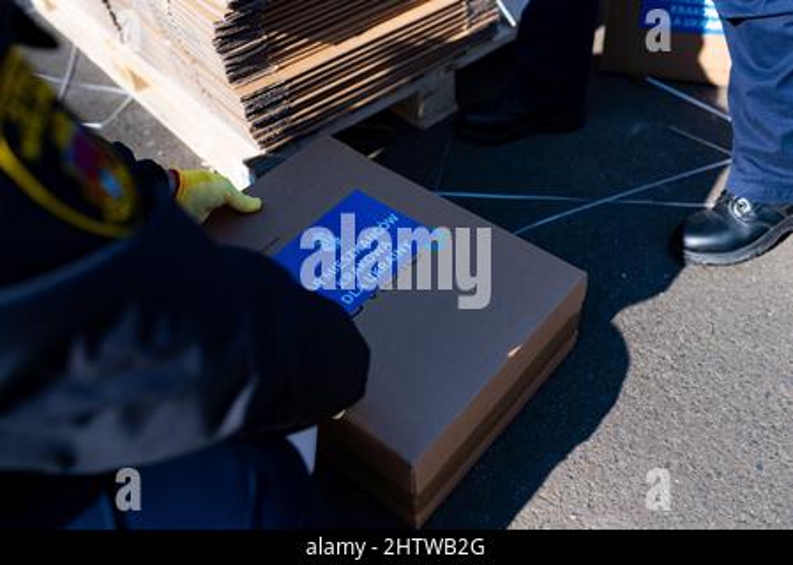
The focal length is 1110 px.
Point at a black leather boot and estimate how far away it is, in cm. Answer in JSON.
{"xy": [513, 120], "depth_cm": 228.7}
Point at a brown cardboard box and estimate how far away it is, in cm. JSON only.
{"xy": [424, 334], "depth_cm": 170.6}
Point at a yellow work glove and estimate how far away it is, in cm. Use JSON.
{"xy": [211, 195], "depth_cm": 179.0}
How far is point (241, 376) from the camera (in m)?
1.266
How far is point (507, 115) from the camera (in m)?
2.283
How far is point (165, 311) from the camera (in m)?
1.207
